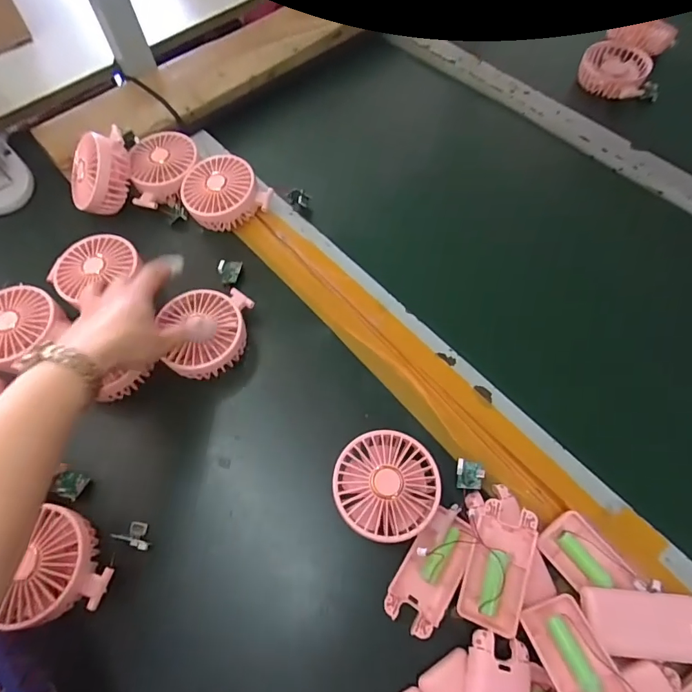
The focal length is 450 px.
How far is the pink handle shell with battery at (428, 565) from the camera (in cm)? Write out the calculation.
Edges: (466, 522), (410, 634)
Actual size: about 10.3 cm
Size in pixels = sqrt((466 - 410)^2 + (634 - 522)^2) = 125 px
Distance from the camera = focal length * actual size / size in pixels = 450 * 10.3 / 125 = 37.1 cm
